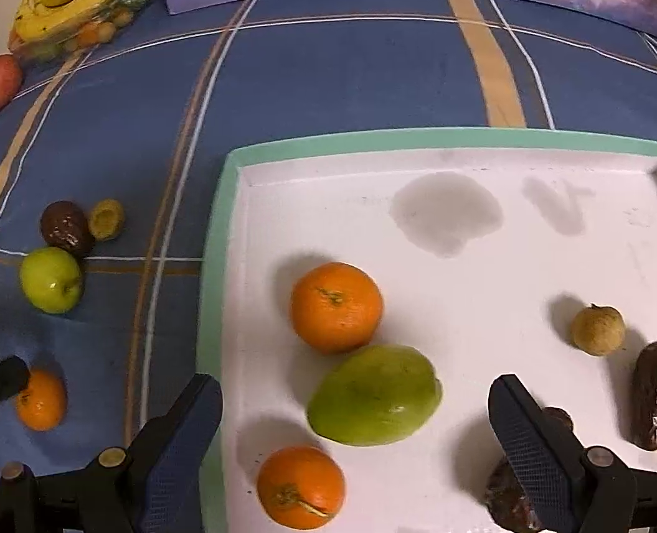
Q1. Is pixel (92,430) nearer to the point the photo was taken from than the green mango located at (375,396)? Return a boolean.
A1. False

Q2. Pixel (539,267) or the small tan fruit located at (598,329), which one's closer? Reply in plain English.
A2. Of the two, the small tan fruit located at (598,329) and pixel (539,267), the one nearest the camera is the small tan fruit located at (598,329).

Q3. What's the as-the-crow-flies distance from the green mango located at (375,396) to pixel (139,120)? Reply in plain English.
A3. The segment joining the green mango located at (375,396) and pixel (139,120) has a length of 25.8 centimetres.

